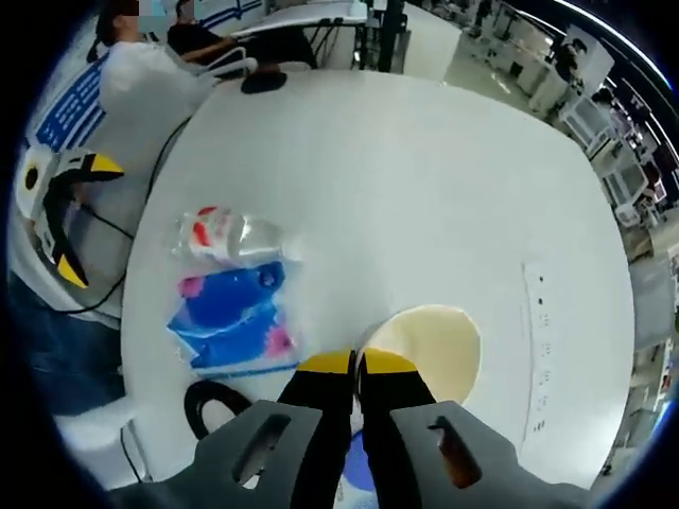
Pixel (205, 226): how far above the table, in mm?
56
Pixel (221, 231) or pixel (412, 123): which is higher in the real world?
pixel (221, 231)
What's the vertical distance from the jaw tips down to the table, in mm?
83
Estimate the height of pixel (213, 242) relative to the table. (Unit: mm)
54
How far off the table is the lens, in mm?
221
